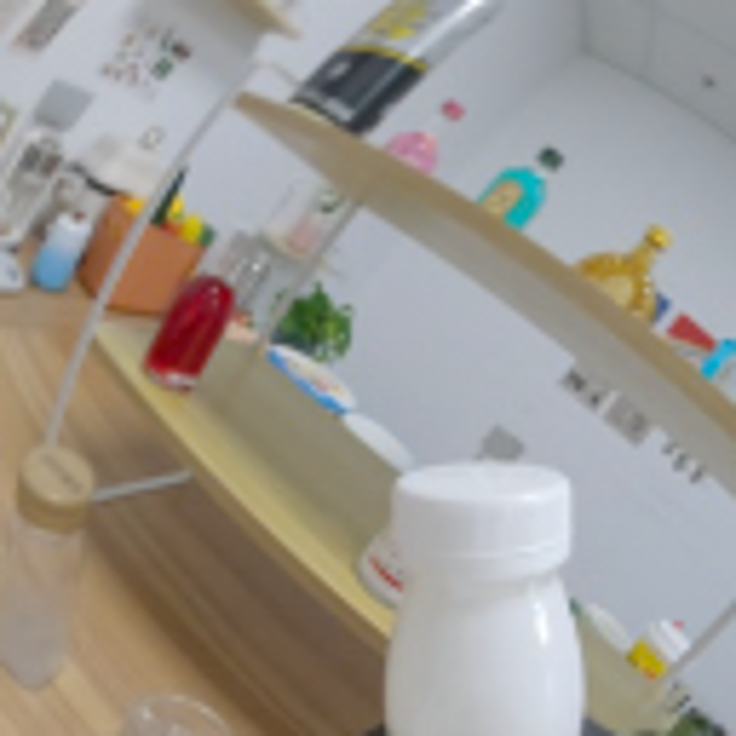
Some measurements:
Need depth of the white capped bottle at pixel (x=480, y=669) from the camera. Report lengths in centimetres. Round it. ~7 cm.
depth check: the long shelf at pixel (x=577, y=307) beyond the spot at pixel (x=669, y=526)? No.
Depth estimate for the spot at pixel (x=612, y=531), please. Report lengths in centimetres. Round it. ~177 cm.
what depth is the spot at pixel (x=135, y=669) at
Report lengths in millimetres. ~261 mm.
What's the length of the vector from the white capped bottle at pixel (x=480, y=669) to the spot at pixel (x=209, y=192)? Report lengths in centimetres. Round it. ~137 cm.
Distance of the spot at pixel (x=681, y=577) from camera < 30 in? No.
